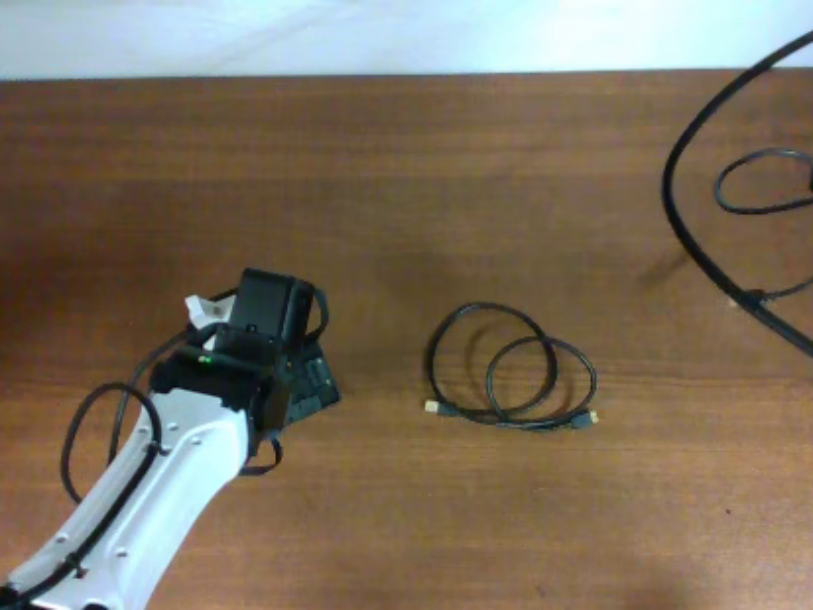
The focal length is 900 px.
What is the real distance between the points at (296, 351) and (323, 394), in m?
0.123
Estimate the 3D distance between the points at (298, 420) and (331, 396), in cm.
4.2
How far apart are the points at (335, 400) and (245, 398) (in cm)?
23.3
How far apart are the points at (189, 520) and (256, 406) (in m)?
0.095
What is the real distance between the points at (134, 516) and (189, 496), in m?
0.047
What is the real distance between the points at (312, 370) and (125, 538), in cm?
34.5
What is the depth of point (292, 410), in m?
0.787
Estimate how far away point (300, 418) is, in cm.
78.8
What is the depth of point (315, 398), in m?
0.791
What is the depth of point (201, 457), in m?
0.545
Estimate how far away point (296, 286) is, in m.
0.688
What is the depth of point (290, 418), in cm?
78.7
